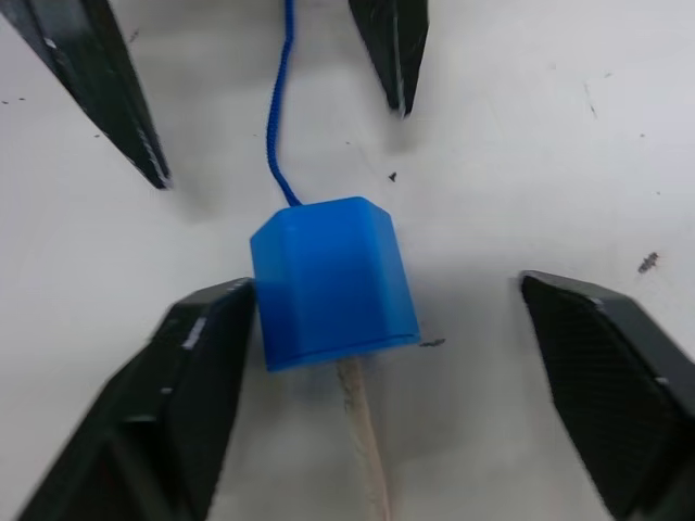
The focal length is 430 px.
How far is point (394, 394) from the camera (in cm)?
9.7
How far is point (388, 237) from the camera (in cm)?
9.4
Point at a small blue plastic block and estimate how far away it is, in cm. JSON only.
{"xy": [331, 284], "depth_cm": 8.2}
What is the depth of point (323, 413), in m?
0.094
